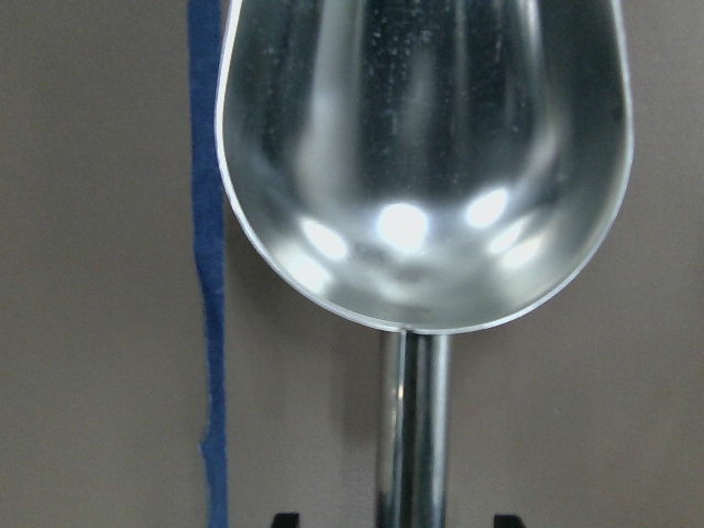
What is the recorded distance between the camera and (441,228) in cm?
14.3

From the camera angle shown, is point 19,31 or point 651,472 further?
point 651,472

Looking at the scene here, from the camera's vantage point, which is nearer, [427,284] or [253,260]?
[427,284]

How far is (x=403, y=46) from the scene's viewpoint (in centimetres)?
14.3

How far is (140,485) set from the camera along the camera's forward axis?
0.180m

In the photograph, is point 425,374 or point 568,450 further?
point 568,450

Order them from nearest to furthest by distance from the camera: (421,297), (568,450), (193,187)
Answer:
(421,297), (193,187), (568,450)

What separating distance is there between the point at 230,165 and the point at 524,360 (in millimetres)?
119

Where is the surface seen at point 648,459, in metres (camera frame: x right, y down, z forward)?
(0.110, 0.074, 0.190)

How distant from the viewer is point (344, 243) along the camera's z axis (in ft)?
0.458

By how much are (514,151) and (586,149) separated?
0.063 feet

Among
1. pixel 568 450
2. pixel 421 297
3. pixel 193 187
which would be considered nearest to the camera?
pixel 421 297

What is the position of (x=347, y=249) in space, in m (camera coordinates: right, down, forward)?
(-0.002, -0.004, 0.139)

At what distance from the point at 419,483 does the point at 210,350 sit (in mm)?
82

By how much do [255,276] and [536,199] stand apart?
90 millimetres

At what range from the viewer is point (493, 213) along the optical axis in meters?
0.143

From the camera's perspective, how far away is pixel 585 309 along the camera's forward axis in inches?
6.95

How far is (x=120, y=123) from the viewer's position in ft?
0.509

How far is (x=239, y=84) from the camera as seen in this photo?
13.3 centimetres

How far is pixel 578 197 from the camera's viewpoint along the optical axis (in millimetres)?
140

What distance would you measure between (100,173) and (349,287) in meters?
0.087

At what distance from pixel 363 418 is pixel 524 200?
9.2 cm

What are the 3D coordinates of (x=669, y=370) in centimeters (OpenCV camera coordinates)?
(11.4, 3.9, 18.3)
